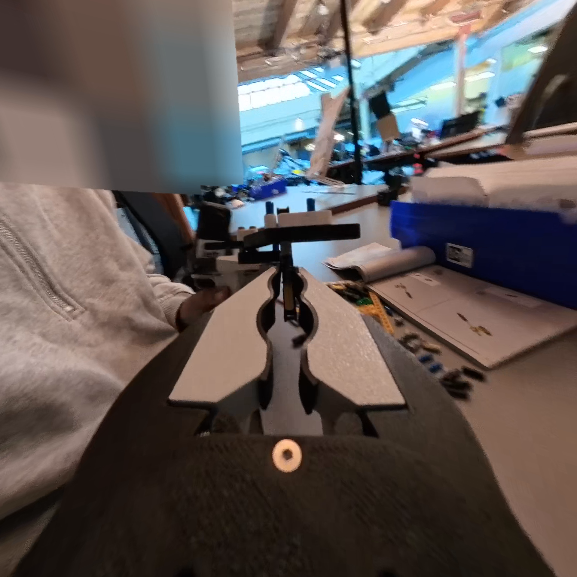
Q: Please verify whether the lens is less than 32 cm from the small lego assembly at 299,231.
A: yes
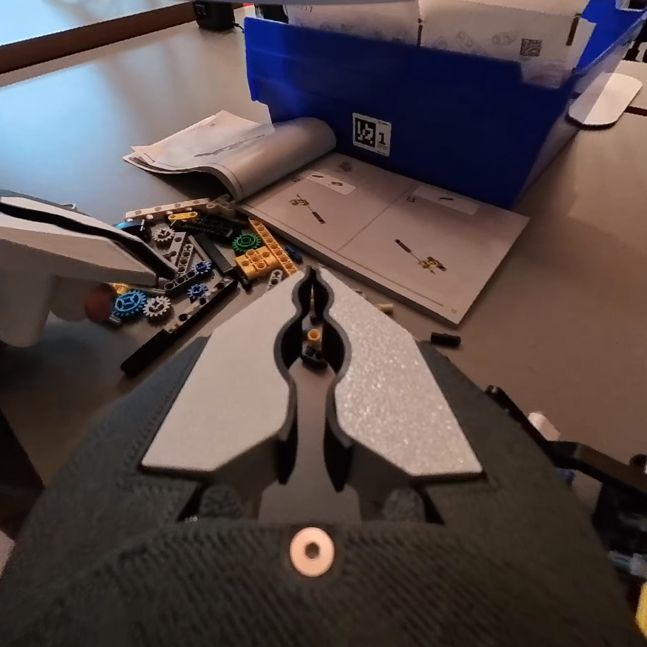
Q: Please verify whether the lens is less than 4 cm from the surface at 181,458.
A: no
